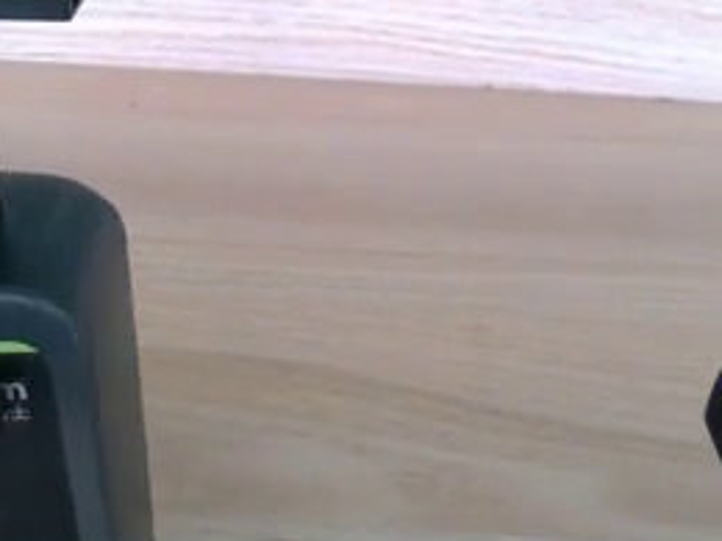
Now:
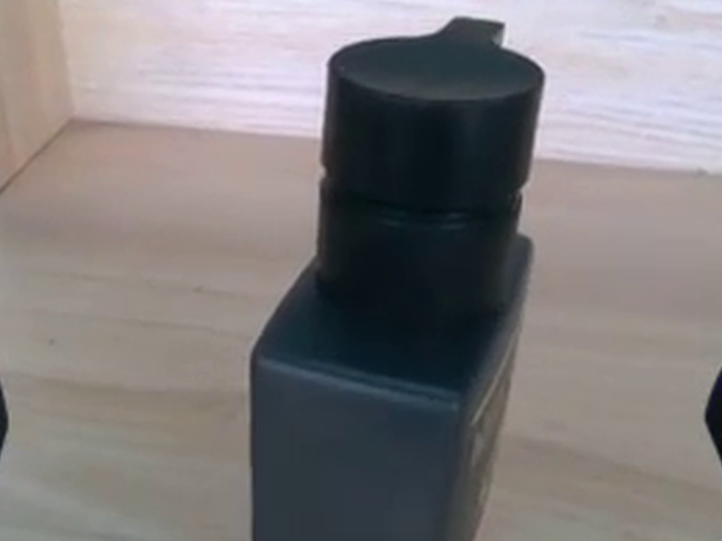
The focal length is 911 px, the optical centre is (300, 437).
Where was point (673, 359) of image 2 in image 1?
[429, 272]
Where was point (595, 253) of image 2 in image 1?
[368, 171]
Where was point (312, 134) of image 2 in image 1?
[84, 60]
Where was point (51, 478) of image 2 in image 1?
out of view
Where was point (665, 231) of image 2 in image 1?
[441, 146]
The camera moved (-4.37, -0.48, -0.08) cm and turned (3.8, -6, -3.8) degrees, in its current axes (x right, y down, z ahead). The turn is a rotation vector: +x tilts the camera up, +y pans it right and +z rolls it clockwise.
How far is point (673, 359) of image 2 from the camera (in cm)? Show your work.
Same point in image 1: (429, 272)
Lens distortion: small
Corrected for the turn = (429, 272) rotated by (-3.8, 6, 3.8) degrees = (535, 343)
Disparity in x = 535 - 673 = -138 px
Pixels from centre = 535 - 300 = 235 px
Depth = (focal length × move right - pixels from centre × move ahead) / disparity = (911 × (-4.37) - 235 × (-0.08)) / (-138) = (-3981.07 - (-18.8)) / (-138) = -3962.27 / (-138) = 28.7 cm
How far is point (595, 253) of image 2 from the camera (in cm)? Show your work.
Same point in image 1: (368, 171)
Lens distortion: small
Corrected for the turn = (368, 171) rotated by (-3.8, 6, 3.8) degrees = (479, 240)
Disparity in x = 479 - 595 = -116 px
Pixels from centre = 479 - 300 = 179 px
Depth = (focal length × move right - pixels from centre × move ahead) / disparity = (911 × (-4.37) - 179 × (-0.08)) / (-116) = (-3981.07 - (-14.32)) / (-116) = -3966.75 / (-116) = 34.2 cm
